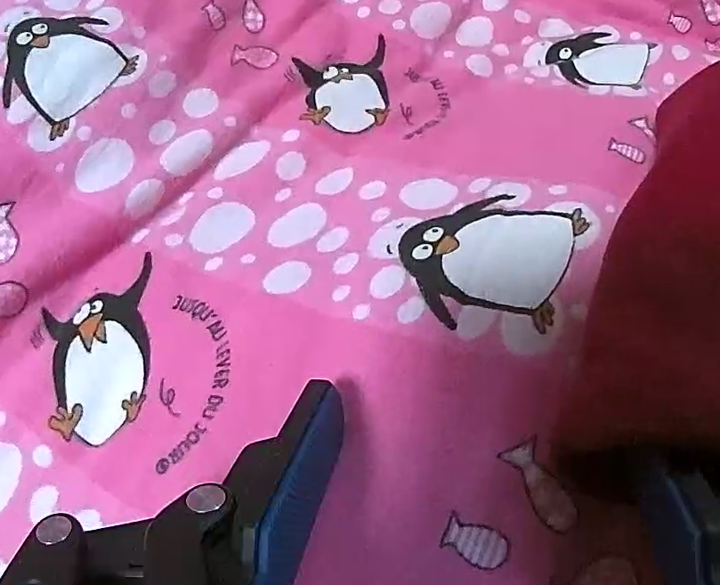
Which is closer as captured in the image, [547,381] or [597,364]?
[597,364]

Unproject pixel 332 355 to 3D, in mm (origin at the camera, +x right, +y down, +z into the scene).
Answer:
(-7, 16, 139)

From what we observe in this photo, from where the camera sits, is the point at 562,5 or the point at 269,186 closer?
the point at 269,186

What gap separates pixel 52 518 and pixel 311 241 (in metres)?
0.112

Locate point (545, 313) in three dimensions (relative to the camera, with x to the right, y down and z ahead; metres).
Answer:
(0.046, 0.006, 0.131)

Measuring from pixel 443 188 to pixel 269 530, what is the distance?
0.125m

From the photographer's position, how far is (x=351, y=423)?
125 millimetres

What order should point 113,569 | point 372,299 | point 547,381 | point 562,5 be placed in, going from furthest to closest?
point 562,5
point 372,299
point 547,381
point 113,569

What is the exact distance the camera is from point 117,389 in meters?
0.146

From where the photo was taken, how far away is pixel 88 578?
0.234ft

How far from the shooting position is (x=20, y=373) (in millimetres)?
147

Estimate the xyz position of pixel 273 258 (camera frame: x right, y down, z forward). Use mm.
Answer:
(-26, -10, 165)

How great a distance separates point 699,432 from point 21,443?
0.170 metres

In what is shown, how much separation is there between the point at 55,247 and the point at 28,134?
0.139 ft

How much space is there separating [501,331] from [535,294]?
0.57 inches

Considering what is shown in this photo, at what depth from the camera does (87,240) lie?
0.168m

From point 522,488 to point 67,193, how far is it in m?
0.165

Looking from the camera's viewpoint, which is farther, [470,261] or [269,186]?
[269,186]

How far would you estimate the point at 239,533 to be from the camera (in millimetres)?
78

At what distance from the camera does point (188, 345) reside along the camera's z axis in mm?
150

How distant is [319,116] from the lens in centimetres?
20.6

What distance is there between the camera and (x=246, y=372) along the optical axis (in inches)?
5.54

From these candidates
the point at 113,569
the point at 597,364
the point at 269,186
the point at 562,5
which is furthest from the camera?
the point at 562,5
